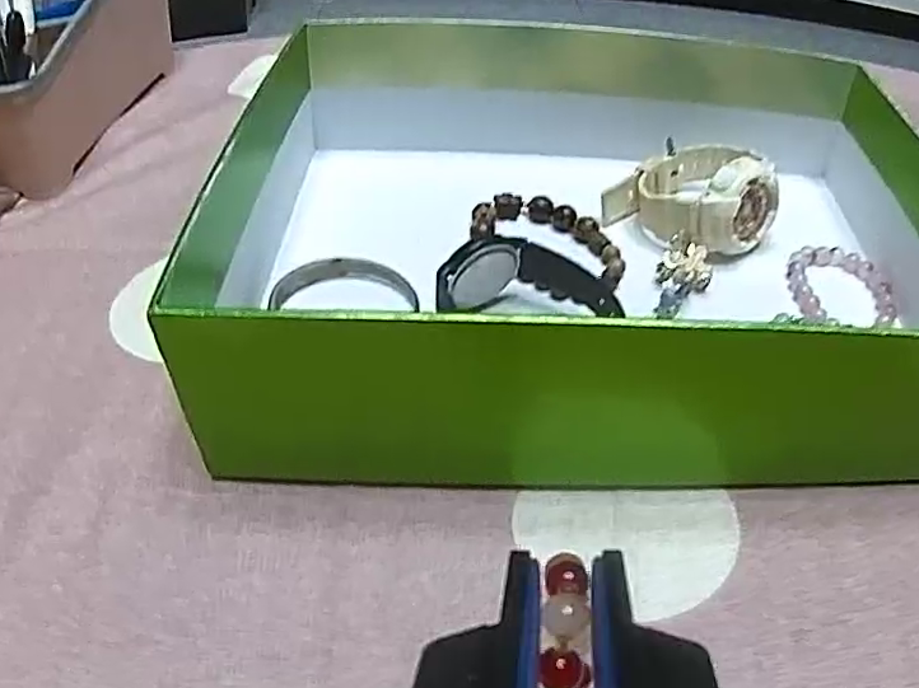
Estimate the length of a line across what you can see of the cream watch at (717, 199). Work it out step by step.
Actual span ~ 7.1 cm
Edge pixels: (622, 180), (775, 212)
Span in pixels = sqrt((775 - 622)**2 + (212 - 180)**2) = 156 px
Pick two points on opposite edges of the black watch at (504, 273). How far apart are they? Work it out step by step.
Actual span ~ 6.0 cm
Edge pixels: (438, 271), (599, 276)
Span in pixels = sqrt((599 - 438)**2 + (276 - 271)**2) = 161 px
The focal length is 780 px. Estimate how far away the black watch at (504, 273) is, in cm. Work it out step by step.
Depth = focal length * actual span / span in pixels = 780 * 6.0 / 161 = 29.1 cm
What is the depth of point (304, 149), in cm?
35.2
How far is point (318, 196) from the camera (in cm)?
34.6
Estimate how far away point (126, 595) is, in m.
0.204
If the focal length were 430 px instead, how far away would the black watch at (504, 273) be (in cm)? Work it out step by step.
Depth = focal length * actual span / span in pixels = 430 * 6.0 / 161 = 16.0 cm
